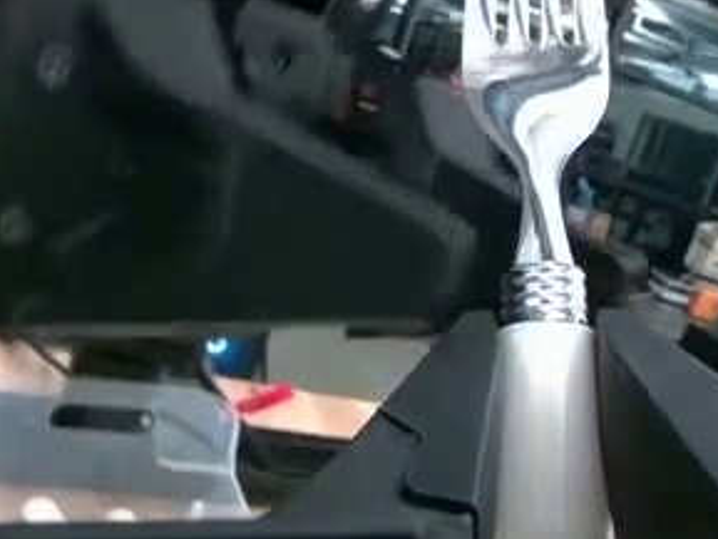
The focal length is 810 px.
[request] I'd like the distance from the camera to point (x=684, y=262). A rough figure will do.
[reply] It's 532 cm away.
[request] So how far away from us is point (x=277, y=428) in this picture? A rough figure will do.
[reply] Point (x=277, y=428) sits about 65 cm away.
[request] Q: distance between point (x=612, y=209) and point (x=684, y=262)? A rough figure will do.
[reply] The distance is about 64 cm.
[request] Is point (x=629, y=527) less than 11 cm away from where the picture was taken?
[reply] Yes.
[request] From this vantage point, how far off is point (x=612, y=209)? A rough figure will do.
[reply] I'd estimate 525 cm.
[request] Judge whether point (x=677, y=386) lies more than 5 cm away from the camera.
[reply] Yes.
